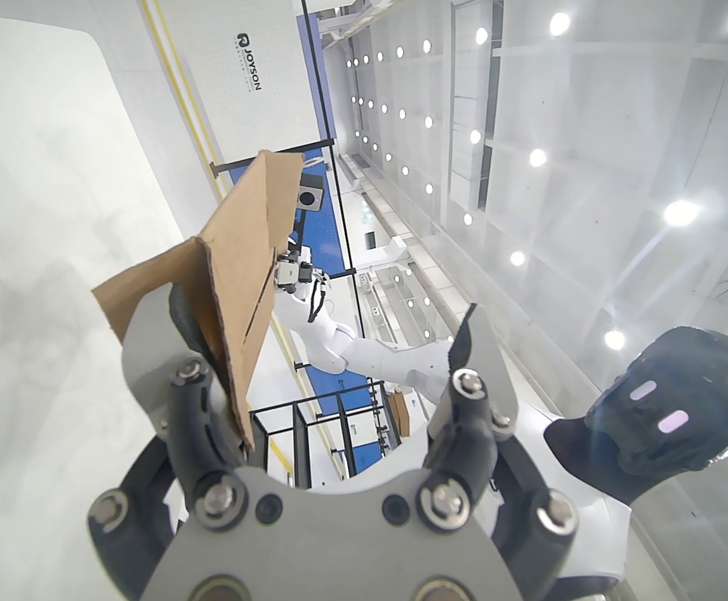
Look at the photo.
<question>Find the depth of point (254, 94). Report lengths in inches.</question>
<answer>I'd say 96.7 in.</answer>
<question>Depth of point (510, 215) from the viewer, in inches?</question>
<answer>Around 174.3 in.</answer>
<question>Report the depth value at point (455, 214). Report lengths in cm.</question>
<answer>I'd say 556.7 cm.</answer>
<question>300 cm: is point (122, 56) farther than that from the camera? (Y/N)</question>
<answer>N</answer>
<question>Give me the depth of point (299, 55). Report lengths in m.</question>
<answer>2.376 m.</answer>
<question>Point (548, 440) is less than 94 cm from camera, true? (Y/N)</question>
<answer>Y</answer>
